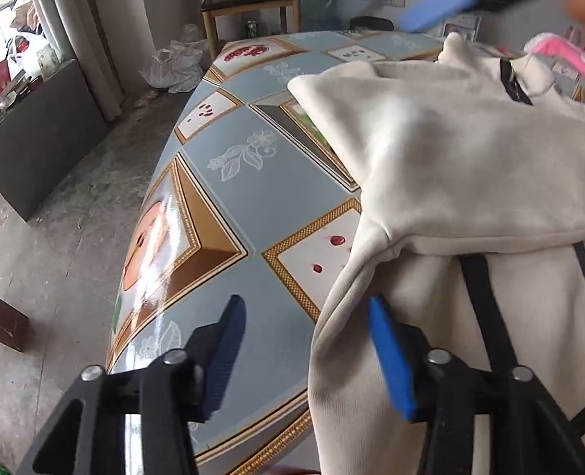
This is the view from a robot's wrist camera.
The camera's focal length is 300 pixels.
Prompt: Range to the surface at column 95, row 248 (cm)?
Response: 76 cm

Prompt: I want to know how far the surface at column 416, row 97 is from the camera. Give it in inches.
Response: 9 in

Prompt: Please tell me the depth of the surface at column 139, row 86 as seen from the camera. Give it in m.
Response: 1.25 m

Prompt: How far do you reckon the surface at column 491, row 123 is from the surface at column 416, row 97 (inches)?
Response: 3 in

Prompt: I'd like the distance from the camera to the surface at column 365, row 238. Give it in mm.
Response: 133 mm

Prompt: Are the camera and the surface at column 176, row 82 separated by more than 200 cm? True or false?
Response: false

